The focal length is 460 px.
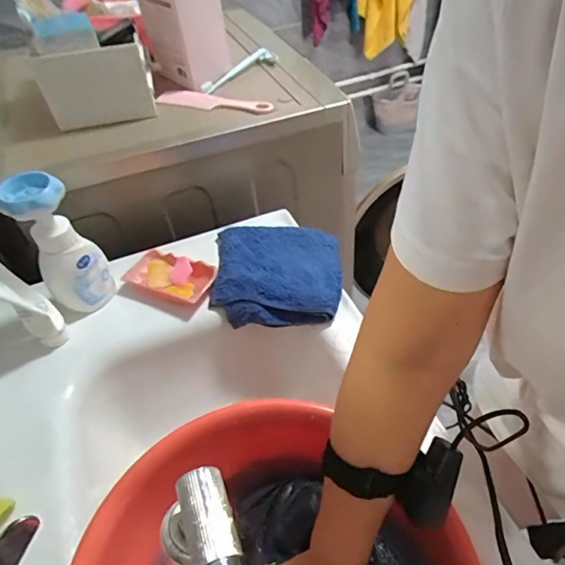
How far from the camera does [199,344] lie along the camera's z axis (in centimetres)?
65.9

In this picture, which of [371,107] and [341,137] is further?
[371,107]

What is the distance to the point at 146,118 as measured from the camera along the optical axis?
0.808 metres

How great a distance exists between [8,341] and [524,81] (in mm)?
663

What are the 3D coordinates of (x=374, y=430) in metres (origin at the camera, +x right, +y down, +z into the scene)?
(0.067, 0.108, 0.320)

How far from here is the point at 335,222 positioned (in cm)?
98.5

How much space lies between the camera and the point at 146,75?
80.7 cm

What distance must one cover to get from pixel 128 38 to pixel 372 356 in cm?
67.3

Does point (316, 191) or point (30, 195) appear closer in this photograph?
point (30, 195)

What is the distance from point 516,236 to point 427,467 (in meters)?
0.218

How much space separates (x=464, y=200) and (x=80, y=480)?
0.599m

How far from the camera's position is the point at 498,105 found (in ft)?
0.682

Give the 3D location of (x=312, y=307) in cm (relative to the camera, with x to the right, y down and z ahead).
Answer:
(4.2, 3.6, 62.4)

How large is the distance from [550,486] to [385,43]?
2.281m

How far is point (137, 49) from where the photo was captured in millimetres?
758

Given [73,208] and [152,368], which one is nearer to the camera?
[152,368]

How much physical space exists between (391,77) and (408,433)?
244.0cm

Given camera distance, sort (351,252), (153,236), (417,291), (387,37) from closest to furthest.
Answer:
(417,291), (153,236), (351,252), (387,37)

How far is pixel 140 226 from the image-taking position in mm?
799

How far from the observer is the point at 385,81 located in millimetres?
2428

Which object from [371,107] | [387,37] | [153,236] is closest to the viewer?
[153,236]

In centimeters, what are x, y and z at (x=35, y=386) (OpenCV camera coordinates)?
(-30.3, 13.1, 58.0)

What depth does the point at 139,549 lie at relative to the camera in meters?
0.425
